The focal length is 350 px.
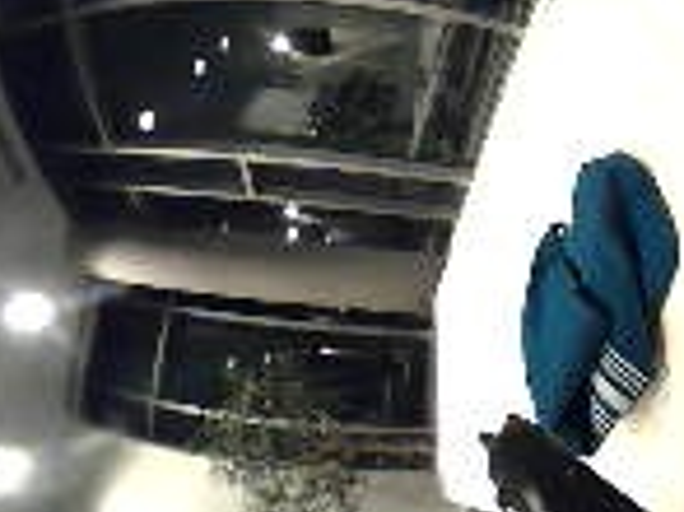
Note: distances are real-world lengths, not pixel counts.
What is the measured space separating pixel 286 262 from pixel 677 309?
10.581ft

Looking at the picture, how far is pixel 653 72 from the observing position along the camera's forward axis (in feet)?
0.872

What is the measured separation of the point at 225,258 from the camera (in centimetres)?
341.1

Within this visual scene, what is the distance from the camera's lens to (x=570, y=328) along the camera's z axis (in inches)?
10.85

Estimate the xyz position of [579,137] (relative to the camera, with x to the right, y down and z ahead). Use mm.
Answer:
(357, -192, 446)

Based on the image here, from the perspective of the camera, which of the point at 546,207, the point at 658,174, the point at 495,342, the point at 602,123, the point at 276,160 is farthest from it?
the point at 276,160

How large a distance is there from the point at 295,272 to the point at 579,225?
309.2cm

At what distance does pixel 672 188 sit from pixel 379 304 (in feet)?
9.929

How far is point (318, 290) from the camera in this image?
10.851 feet

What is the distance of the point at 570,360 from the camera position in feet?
0.868

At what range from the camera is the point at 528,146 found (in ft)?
2.186

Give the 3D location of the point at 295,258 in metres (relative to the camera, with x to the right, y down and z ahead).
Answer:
(-0.424, 0.021, 3.335)

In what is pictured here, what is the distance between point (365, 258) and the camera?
3.256m

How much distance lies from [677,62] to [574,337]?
0.326m

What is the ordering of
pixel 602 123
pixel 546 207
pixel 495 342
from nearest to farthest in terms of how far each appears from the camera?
pixel 602 123 < pixel 546 207 < pixel 495 342

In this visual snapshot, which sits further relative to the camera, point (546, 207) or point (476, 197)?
point (476, 197)

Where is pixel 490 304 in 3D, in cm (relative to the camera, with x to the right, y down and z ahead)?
(36.9, 12.9, 84.0)

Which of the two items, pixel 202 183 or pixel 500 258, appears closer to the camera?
pixel 500 258

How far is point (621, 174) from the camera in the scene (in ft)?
0.951

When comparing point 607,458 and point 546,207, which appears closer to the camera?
point 607,458

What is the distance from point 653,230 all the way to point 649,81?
197mm

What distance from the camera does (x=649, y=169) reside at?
0.281 metres

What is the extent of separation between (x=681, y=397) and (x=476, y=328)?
2.432ft
